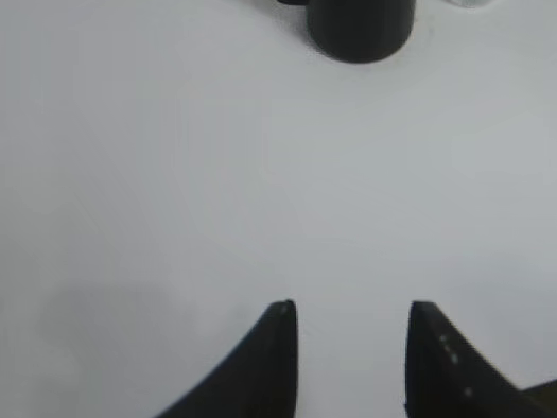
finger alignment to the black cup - Right: 0 inches / up: 3 inches.
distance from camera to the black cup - 15 inches.
